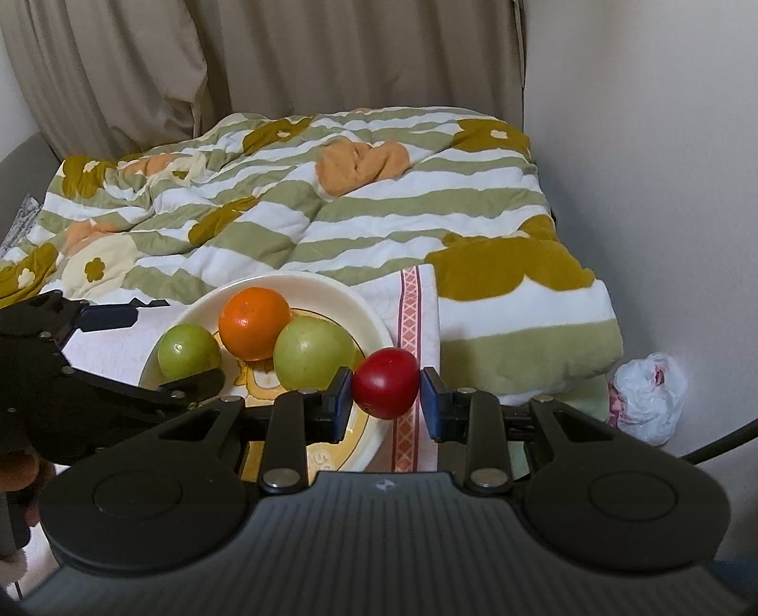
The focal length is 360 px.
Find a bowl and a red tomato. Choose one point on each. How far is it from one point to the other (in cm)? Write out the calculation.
Bowl: at (309, 294), depth ≈ 28.1 cm
Red tomato: at (385, 384), depth ≈ 13.1 cm
Gap across the image ≈ 6.9 cm
Depth gap = 28.1 - 13.1 = 15.0 cm
Total distance = √(gap across the image² + depth gap²) = √(6.9² + 15.0²) = 16.5 cm
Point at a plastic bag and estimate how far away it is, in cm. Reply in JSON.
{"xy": [651, 385], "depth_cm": 44.7}
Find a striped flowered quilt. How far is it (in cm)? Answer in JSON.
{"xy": [354, 197], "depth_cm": 74.4}
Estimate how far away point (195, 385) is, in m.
0.172
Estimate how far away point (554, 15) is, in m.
0.624
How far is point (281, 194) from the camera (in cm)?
69.5
